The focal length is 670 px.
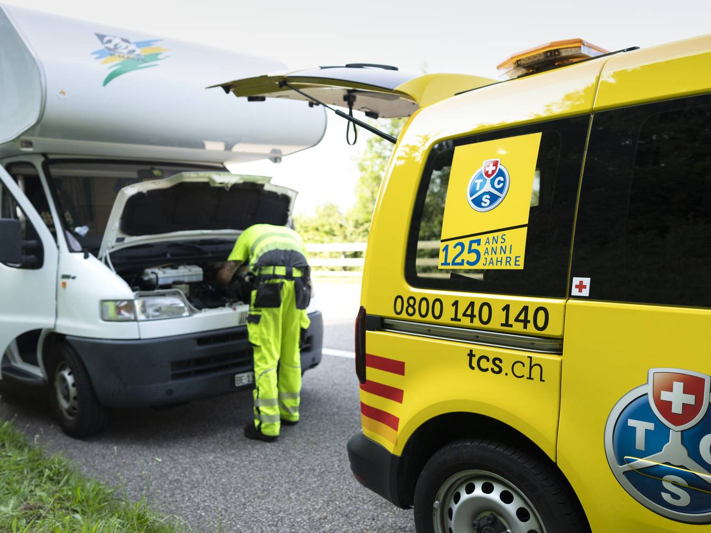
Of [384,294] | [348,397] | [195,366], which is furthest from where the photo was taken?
[348,397]

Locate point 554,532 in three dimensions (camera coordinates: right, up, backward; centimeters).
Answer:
(66, -88, -224)

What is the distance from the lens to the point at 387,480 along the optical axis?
2.82 metres

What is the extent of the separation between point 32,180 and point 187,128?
1.25 m

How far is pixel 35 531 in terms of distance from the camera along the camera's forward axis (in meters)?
3.00

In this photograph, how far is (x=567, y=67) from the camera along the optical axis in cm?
237

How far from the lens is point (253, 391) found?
16.2 feet

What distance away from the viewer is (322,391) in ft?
19.6

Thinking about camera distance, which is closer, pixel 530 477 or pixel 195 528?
pixel 530 477

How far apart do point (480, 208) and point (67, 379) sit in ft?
11.9

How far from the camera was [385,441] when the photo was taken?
112 inches

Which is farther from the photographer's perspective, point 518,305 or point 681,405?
point 518,305

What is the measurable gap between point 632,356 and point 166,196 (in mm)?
3927

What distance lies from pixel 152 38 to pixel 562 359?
447 cm

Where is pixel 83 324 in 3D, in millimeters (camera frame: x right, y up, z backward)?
(-1893, -404, -4619)

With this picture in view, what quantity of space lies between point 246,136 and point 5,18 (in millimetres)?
1932

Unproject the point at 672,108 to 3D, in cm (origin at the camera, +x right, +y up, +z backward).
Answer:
(95, 47, -202)

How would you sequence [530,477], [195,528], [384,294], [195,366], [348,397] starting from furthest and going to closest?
[348,397] → [195,366] → [195,528] → [384,294] → [530,477]

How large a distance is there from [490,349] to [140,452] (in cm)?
307

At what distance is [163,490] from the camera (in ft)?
12.8

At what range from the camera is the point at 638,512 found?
205cm

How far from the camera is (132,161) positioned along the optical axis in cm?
550

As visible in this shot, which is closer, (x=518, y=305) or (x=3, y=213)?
(x=518, y=305)
